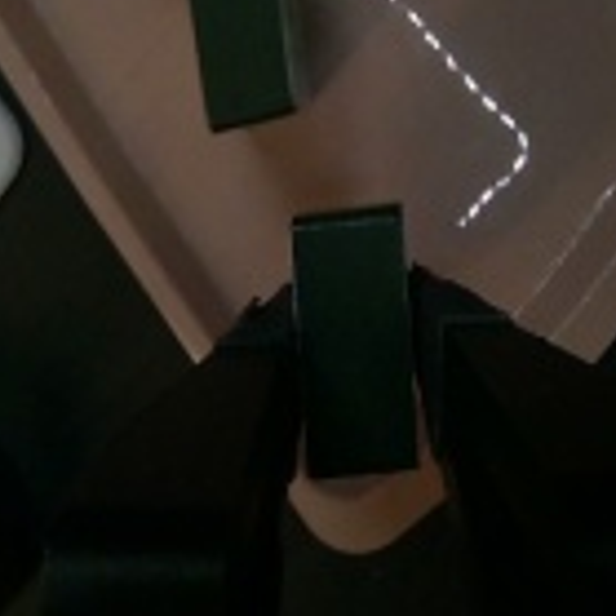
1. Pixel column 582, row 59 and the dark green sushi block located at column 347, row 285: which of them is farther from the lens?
Pixel column 582, row 59, I'd say.
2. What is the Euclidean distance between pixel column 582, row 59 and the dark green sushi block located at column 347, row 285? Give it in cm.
approx 10.1 cm
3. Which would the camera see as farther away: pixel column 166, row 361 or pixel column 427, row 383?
The farther one is pixel column 166, row 361.
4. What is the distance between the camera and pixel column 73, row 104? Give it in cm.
18.7 cm or so.
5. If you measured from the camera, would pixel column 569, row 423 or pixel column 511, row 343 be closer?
Pixel column 569, row 423 is the nearer one.
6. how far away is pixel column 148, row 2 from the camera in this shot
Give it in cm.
18.6 cm.
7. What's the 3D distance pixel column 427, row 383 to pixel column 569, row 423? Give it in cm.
Straight line: 4.5 cm.
